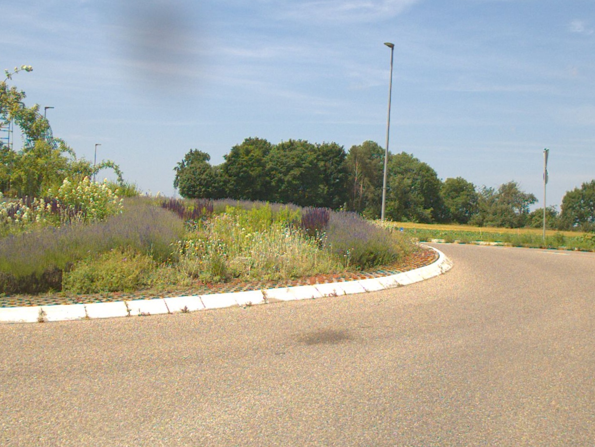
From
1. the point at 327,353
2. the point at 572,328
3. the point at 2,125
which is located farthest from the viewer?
the point at 2,125

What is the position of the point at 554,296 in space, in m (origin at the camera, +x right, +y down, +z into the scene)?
(4.08, 1.11, 12.17)

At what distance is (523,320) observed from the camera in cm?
992

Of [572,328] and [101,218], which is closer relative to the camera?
[572,328]

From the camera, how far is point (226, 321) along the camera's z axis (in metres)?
9.35

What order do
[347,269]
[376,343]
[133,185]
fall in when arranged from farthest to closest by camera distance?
[133,185]
[347,269]
[376,343]

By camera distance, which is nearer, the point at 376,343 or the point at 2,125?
the point at 376,343

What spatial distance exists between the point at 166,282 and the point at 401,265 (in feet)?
17.0

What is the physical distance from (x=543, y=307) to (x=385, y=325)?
3053 mm

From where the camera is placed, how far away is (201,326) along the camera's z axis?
29.1ft

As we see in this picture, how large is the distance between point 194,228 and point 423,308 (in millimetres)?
6354

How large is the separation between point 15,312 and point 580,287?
30.9 feet

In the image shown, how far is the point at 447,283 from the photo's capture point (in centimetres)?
1317

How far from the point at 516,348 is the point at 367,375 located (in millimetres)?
2106

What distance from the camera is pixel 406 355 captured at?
747cm

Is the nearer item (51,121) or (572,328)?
(572,328)

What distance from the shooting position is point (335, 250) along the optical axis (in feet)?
45.5

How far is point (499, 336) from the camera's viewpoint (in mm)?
8728

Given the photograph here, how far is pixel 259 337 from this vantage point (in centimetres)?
830

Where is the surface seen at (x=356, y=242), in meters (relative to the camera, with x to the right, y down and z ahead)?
(1.06, 0.33, 13.83)

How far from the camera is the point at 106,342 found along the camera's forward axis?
7956 mm

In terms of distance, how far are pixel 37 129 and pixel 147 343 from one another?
39.3 feet

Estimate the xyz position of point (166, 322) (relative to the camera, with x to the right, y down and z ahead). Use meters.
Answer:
(-1.54, 1.11, 9.10)
